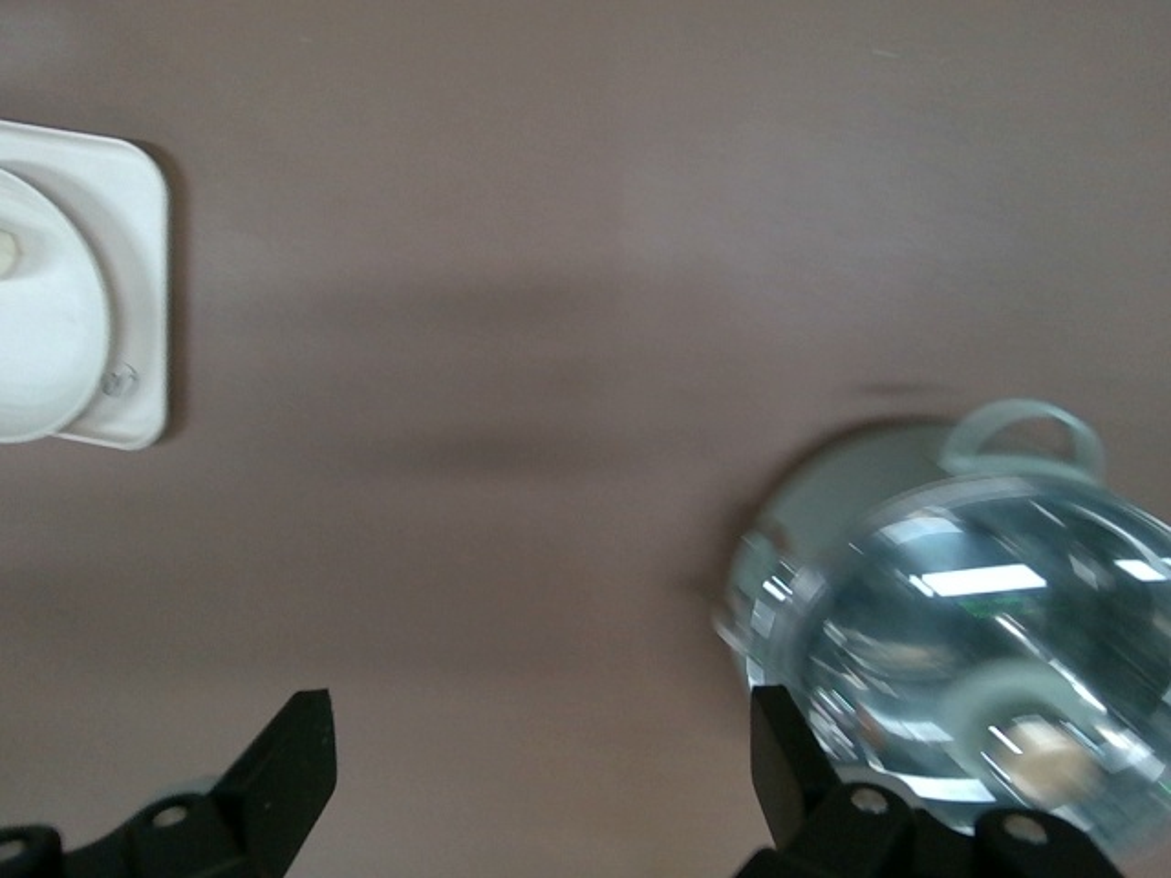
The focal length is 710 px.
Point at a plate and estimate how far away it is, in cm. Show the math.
Location: (55, 302)
Edge pixels: (55, 205), (55, 430)
Apparent size = 430 - 205 = 225 px
True size: about 16.0 cm
Depth = focal length * true size / apparent size = 710 * 16.0 / 225 = 50.5 cm
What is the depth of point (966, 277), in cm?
44.5
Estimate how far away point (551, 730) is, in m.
0.567
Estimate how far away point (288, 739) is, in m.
0.127
